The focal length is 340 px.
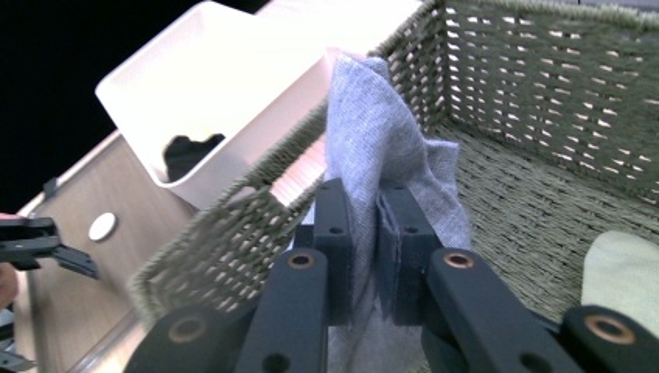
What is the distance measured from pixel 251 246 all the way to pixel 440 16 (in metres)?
0.200

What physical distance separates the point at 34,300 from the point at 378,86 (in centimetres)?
46.1

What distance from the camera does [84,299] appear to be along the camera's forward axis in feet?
1.134

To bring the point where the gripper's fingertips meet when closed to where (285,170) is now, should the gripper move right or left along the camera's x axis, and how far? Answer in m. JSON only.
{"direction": "left", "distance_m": 0.035}

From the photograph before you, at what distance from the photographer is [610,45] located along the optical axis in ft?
0.560

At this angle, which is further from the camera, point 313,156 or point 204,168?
point 313,156

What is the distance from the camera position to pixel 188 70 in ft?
1.626

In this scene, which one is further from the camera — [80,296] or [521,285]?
[80,296]

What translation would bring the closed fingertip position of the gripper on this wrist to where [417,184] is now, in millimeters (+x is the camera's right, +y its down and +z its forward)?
(23, -7, 8)

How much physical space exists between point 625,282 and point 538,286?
46mm

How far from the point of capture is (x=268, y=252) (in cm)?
23.3

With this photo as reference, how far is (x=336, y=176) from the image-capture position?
11.1 centimetres

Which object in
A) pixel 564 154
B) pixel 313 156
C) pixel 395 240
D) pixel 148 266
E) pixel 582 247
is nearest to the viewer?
pixel 395 240

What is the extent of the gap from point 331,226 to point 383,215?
0.057ft

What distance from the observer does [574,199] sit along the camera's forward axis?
22.9cm

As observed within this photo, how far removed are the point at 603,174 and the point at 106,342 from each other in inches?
16.76

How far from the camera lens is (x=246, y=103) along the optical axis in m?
0.427

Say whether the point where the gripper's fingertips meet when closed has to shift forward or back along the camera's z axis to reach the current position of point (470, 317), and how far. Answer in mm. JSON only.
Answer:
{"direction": "back", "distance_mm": 58}

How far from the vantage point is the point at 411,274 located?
7.6 centimetres

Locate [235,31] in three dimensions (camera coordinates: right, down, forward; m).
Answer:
(-0.126, -0.208, 0.455)

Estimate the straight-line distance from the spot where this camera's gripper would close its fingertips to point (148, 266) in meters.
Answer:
0.126

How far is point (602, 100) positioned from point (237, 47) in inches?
16.80

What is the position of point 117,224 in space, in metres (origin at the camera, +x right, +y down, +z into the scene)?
(-0.248, 0.047, 0.394)

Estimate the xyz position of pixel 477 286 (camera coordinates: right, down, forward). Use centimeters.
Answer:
(2.7, 1.9, 6.1)

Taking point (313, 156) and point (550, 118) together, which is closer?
point (550, 118)

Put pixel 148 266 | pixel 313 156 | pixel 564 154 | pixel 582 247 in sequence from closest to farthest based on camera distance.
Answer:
pixel 148 266 < pixel 582 247 < pixel 564 154 < pixel 313 156

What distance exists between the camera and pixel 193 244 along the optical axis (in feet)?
0.616
